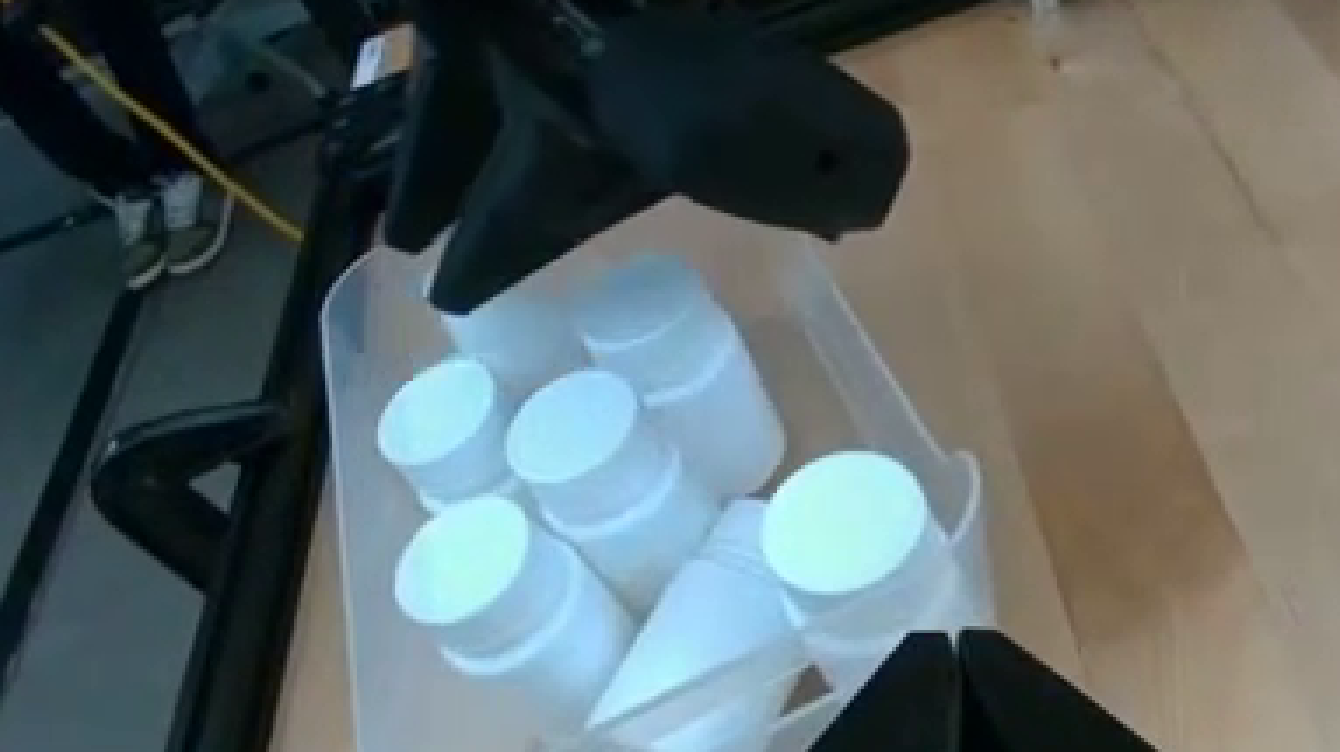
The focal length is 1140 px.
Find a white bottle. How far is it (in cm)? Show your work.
Position in the image: (631, 508)
Edges: (542, 393), (677, 572)
Apparent size = √((677 − 542)² + (572 − 393)²) = 224 px
True size ≈ 5.7 cm
Distance from the camera = focal length × true size ÷ apparent size = 1140 × 5.7 ÷ 224 = 29.0 cm
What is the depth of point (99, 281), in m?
2.37
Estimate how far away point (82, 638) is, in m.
1.71
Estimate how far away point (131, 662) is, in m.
1.65
